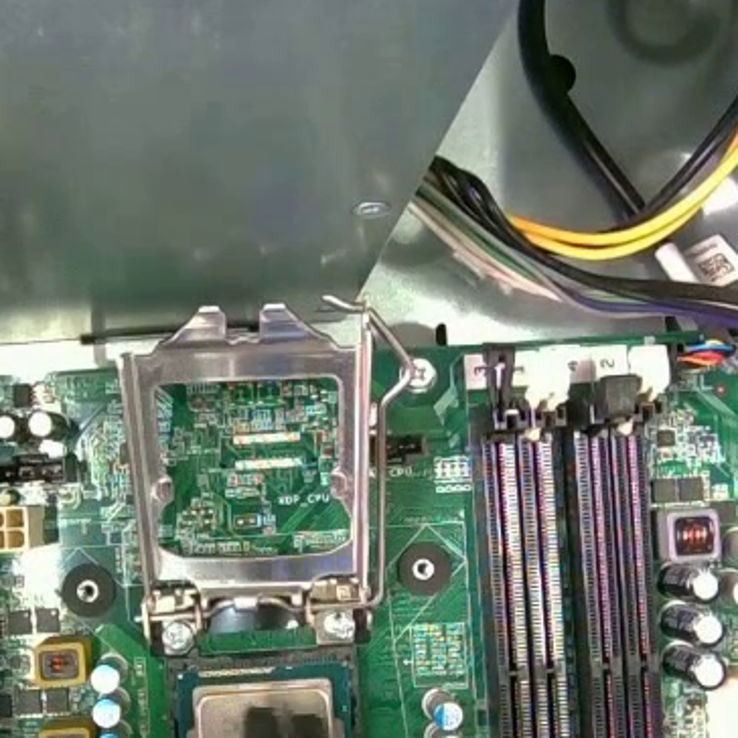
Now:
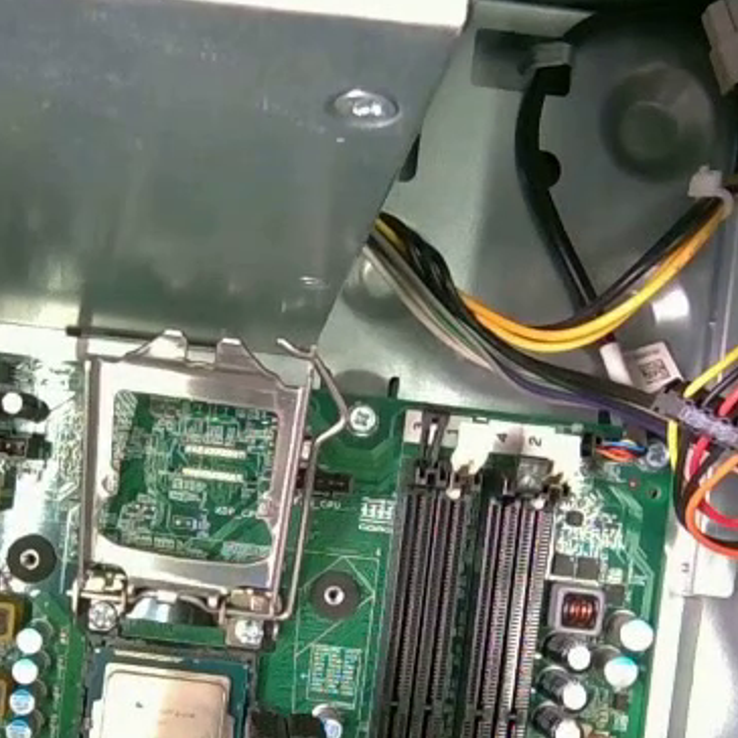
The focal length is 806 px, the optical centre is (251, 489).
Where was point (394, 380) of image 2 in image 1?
[440, 327]
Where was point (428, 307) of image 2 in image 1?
[471, 237]
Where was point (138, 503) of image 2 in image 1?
[194, 509]
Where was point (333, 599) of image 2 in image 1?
[423, 573]
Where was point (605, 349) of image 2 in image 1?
[662, 251]
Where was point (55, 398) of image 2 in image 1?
[83, 413]
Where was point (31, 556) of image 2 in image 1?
[89, 587]
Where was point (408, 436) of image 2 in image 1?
[471, 383]
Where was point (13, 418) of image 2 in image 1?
[42, 442]
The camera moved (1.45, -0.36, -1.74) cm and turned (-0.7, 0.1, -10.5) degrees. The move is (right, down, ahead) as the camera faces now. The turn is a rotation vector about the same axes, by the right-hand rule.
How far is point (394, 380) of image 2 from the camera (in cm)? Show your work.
In image 1: (440, 327)
Lens distortion: small
Corrected for the turn = (440, 327) rotated by (0.7, -0.1, 10.5) degrees = (466, 354)
Parallax in x = 466 − 394 = 72 px
Pixels from centre = 466 − 251 = 215 px
Depth = (focal length × move right − pixels from centre × move ahead) / parallax = (806 × 1.45 − 215 × (-1.74)) / 72 = (1168.7 − (-374.1)) / 72 = 1542.8 / 72 = 21.4 cm
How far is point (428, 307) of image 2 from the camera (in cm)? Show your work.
In image 1: (471, 237)
Lens distortion: small
Corrected for the turn = (471, 237) rotated by (0.7, -0.1, 10.5) degrees = (514, 271)
Parallax in x = 514 − 428 = 86 px
Pixels from centre = 514 − 251 = 263 px
Depth = (focal length × move right − pixels from centre × move ahead) / parallax = (806 × 1.45 − 263 × (-1.74)) / 86 = (1168.7 − (-457.62)) / 86 = 1626.32 / 86 = 18.9 cm
